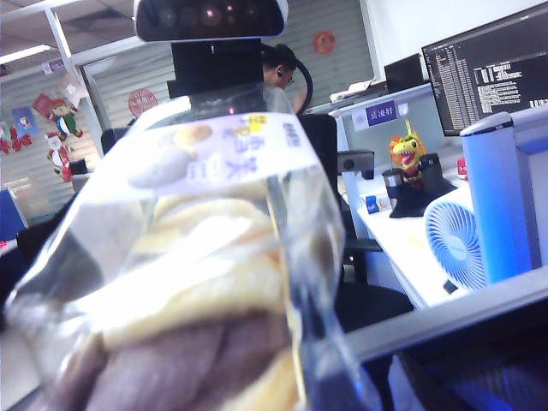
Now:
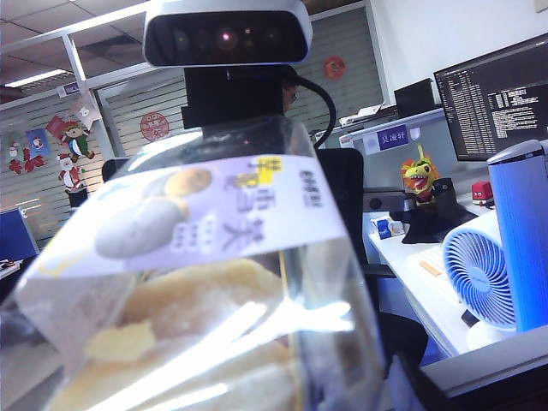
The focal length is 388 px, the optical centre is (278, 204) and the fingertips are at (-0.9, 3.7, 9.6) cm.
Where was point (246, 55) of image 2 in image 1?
[228, 30]
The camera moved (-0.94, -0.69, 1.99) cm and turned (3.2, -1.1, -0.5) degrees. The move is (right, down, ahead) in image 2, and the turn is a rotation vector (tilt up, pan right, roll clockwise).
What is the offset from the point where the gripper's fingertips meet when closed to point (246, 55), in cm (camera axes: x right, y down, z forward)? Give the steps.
Same point in image 1: (228, 30)
Lens distortion: small
Corrected for the turn = (228, 30) rotated by (-3.2, 1.1, 0.5) degrees = (238, 55)
Disparity in x = 238 - 246 = -8 px, too small to triangulate
Estimated depth ≈ 17.7 cm
Right of the camera = (x - centre x) × depth / focal length = (246 - 278) × 17.7 / 388 = -1.5 cm
Down from the camera = (y - centre y) × depth / focal length = (55 - 204) × 17.7 / 388 = -6.8 cm
From the fingertips = (right, down, depth) - fingertips = (-1.5, -6.8, 17.7) - (-0.9, 3.7, 9.6) = (-0.6, -10.5, 8.1) cm
Is that point where the fingertips would close? no
